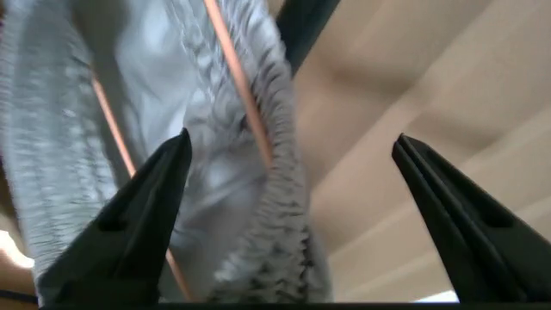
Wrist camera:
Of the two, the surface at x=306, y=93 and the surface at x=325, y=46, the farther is the surface at x=306, y=93.
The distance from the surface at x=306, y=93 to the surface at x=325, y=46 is 6.4 cm.
